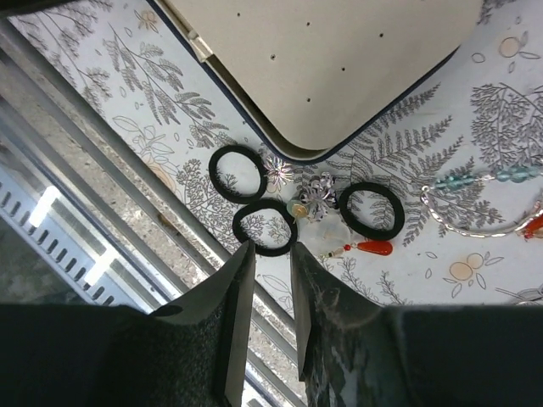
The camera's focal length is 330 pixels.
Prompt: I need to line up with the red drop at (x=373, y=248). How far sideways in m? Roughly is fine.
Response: 0.06 right

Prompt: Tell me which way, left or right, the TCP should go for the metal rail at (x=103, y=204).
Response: left

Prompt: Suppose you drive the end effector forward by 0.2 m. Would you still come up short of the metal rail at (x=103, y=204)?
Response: no

